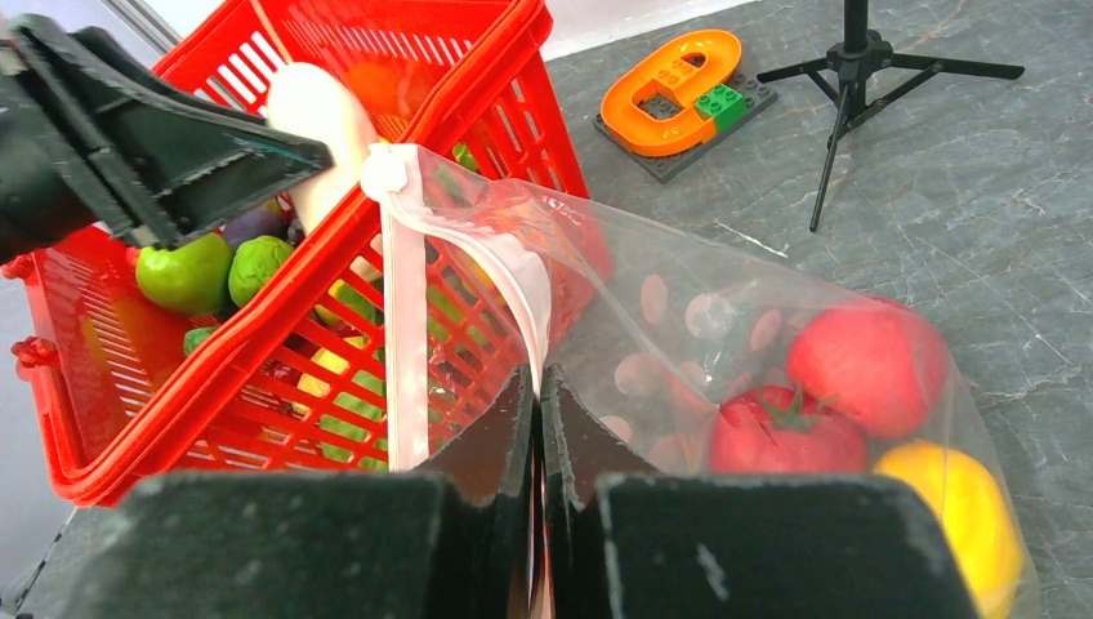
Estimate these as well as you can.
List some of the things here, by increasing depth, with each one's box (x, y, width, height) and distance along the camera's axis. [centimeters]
1. yellow fruit: [874, 440, 151, 179], 24.5 cm
2. red tomato: [709, 386, 158, 87], 31.4 cm
3. black tripod: [757, 0, 268, 232], 38.2 cm
4. green toy block: [695, 84, 51, 49], 48.0 cm
5. dark gray baseplate: [593, 72, 184, 111], 49.3 cm

